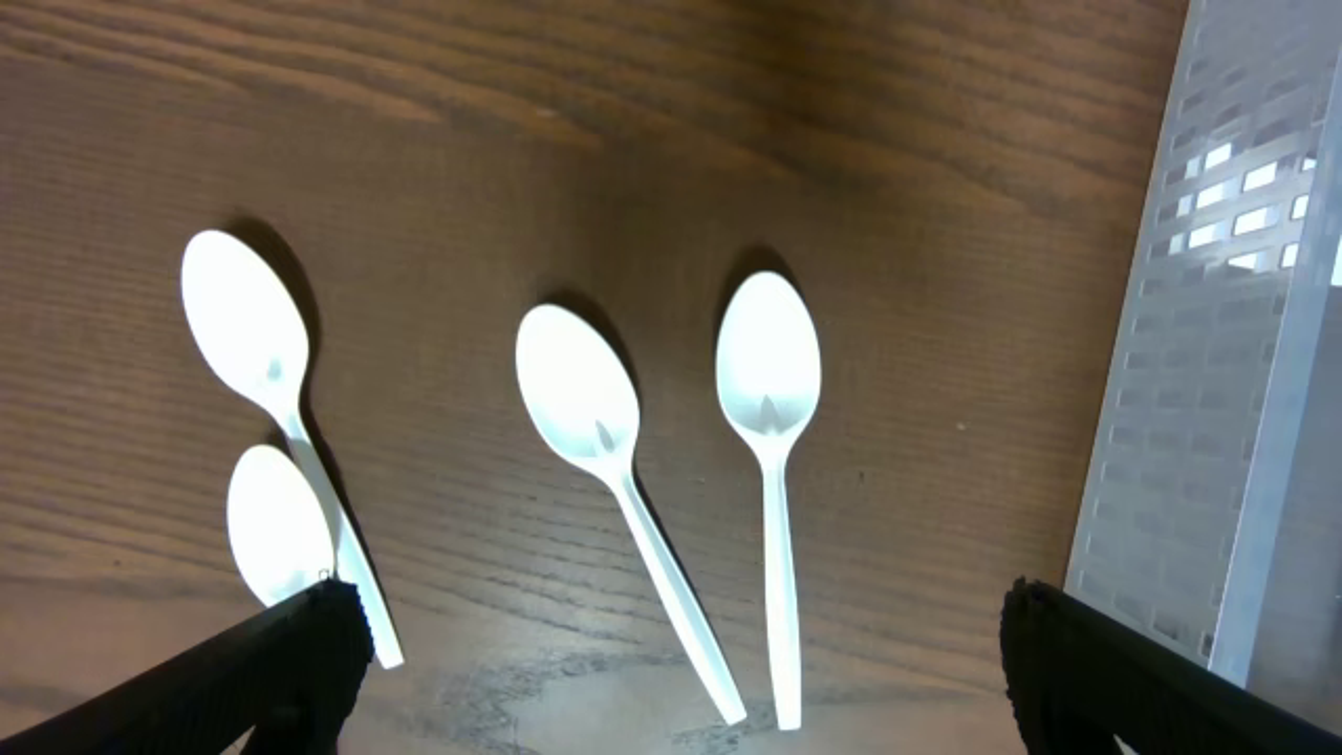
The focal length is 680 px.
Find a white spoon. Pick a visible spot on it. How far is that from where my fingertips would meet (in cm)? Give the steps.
Where the fingertips would meet: pixel (670, 620), depth ≈ 9.5 cm
White spoon: pixel (244, 317), depth ≈ 23.9 cm
Forward = object depth − fingertip depth = 23.9 − 9.5 = 14.4 cm
Right of the fingertips ≈ -15.2 cm
Down from the fingertips ≈ -5.5 cm
Distance = √(forward² + right² + down²) = √(14.4² + (-15.2)² + (-5.5)²) = 21.6 cm
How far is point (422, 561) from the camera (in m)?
0.251
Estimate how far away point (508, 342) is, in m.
0.251
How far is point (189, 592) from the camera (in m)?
0.249
